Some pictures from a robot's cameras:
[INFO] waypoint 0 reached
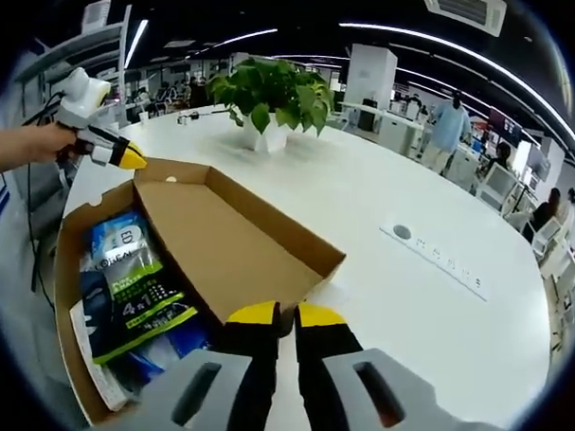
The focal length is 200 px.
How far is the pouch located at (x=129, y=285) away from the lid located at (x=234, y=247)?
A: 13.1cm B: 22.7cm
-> A: 13.1cm
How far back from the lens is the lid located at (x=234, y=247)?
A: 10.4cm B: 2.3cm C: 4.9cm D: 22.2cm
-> D: 22.2cm
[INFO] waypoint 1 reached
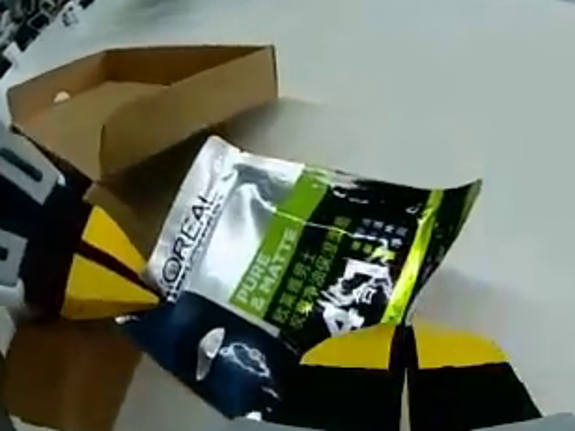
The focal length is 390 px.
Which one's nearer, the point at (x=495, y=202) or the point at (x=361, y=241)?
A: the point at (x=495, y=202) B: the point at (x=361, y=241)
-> B: the point at (x=361, y=241)
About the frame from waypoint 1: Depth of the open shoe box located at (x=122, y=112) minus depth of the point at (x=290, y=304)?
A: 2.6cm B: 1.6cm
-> A: 2.6cm
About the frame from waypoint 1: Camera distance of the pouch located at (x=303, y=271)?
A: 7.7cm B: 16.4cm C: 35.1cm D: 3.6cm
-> B: 16.4cm
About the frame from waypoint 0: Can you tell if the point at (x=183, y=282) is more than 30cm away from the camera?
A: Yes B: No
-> B: No
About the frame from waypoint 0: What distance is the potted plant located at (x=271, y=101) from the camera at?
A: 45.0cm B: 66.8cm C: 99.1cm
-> A: 45.0cm
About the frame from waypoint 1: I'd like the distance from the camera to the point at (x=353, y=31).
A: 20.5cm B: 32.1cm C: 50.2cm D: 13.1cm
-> B: 32.1cm
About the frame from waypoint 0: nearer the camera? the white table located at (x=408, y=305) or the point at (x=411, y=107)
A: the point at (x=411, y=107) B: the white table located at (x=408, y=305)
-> B: the white table located at (x=408, y=305)
